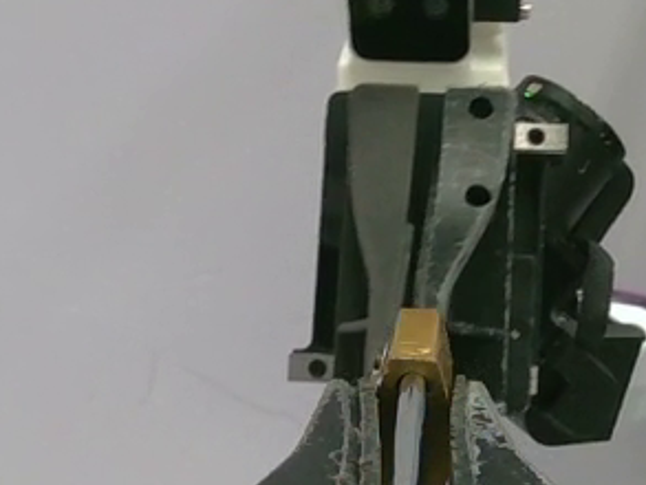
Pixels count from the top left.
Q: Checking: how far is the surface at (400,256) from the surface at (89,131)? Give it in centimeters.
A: 49.5 cm
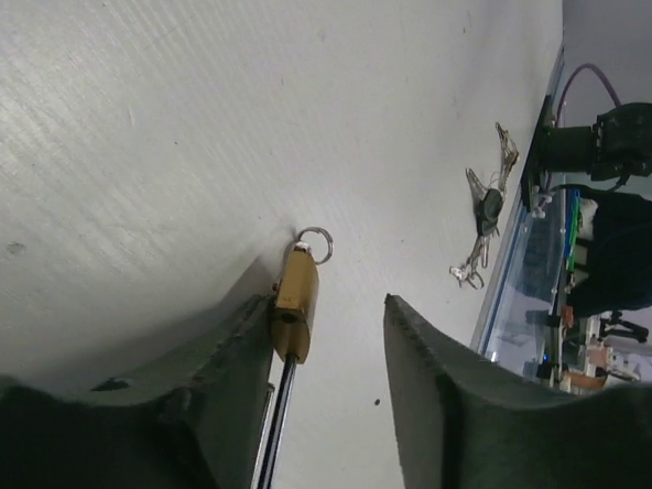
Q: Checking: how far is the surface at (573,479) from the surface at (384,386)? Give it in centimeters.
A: 21.4 cm
